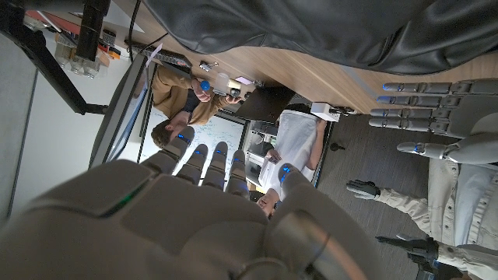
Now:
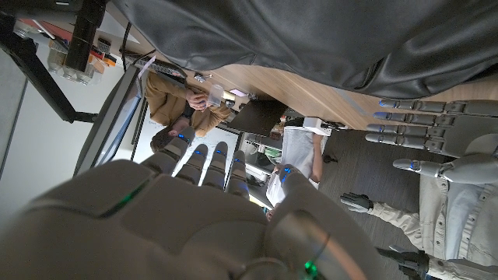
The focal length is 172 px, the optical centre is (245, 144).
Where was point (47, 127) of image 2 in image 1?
[58, 122]
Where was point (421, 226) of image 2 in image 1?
[429, 211]
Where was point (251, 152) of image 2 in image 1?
[257, 141]
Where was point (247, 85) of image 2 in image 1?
[253, 72]
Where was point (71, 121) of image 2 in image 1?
[83, 113]
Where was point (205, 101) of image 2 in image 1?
[210, 91]
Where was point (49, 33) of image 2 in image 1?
[55, 26]
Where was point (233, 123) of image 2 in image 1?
[239, 112]
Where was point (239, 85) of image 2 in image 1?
[245, 72]
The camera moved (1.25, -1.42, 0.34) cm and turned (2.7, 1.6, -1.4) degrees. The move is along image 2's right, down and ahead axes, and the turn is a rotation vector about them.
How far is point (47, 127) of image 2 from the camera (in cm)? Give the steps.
Same point in image 1: (58, 122)
Lens distortion: small
With the camera's turn undone = (58, 122) rotated by (-2.7, -1.6, 1.4) degrees = (49, 125)
Shift in x = 49 - 47 = 2 px, too small to triangulate
Depth by eye ≈ 148.2 cm
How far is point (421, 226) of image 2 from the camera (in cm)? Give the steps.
Same point in image 1: (429, 211)
Lens distortion: small, but non-square pixels can throw off triangulation
Depth by eye ≈ 126.9 cm
